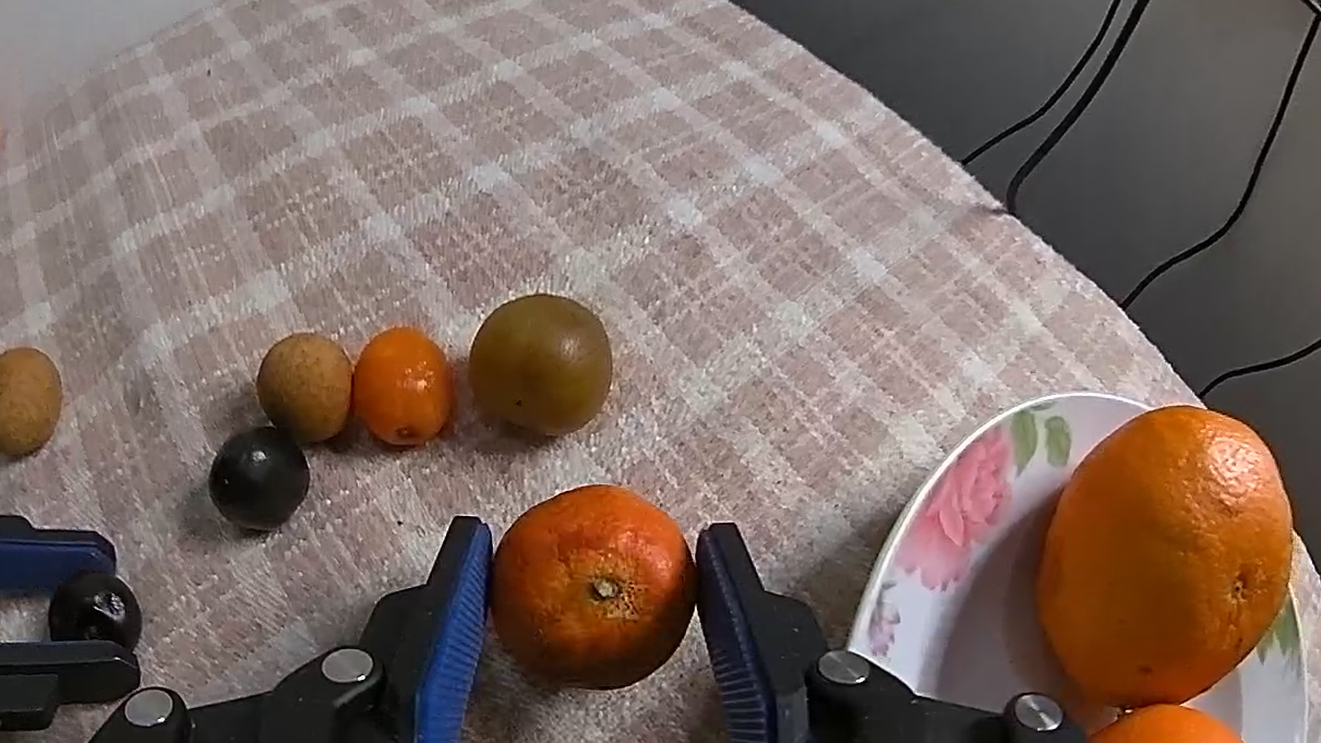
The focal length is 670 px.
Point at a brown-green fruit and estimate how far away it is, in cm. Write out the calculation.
Pixel: (541, 380)
Endpoints: (467, 367), (613, 367)
Size in the image = 613 - 467 = 146 px
Actual size ~ 3.3 cm
Depth = focal length * actual size / size in the image = 670 * 3.3 / 146 = 15.1 cm
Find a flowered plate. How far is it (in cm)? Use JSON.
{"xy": [943, 511], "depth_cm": 12.6}
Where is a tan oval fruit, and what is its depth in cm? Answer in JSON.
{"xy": [21, 402], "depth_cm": 13.3}
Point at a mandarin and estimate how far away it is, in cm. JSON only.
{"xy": [593, 592], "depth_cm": 10.7}
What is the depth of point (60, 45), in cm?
22.7
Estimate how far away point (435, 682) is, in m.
0.077
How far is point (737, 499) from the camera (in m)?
0.158
